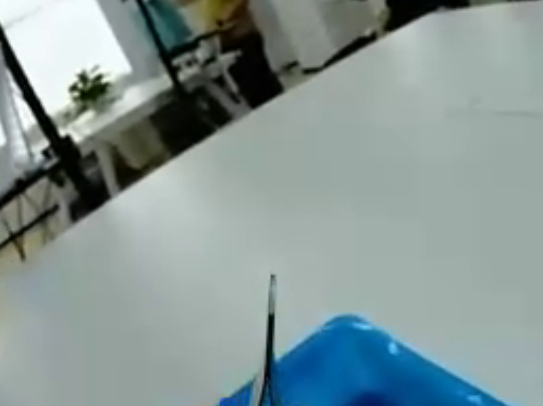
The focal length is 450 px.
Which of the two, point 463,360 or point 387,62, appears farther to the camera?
point 387,62

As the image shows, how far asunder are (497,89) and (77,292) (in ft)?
1.810

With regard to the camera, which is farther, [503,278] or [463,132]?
[463,132]

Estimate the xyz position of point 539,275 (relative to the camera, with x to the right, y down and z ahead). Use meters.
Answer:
(0.159, 0.044, 0.228)

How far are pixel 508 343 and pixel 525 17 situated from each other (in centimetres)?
75.6

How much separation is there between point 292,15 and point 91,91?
6.164 feet

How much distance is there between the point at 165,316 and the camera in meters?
0.361

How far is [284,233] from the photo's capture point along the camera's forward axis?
0.402m

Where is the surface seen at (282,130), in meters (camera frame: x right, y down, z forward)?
(0.016, -0.112, 0.679)

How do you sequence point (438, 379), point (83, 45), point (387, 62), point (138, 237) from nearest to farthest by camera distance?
1. point (438, 379)
2. point (138, 237)
3. point (387, 62)
4. point (83, 45)

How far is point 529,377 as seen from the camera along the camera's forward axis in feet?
0.588

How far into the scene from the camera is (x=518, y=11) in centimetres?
75.5

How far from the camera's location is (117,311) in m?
0.399

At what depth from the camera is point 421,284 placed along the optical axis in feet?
0.893

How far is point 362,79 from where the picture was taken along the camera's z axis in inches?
29.37

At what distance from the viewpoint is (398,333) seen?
0.246 m

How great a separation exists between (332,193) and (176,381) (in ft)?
0.759

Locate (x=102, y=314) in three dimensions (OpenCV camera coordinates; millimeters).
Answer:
(-165, 109, 406)

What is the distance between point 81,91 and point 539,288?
2989mm

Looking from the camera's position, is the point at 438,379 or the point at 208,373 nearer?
the point at 438,379

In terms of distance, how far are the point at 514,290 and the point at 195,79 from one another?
6.698 feet

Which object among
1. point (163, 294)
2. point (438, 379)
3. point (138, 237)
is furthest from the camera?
point (138, 237)

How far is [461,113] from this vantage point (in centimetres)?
46.6
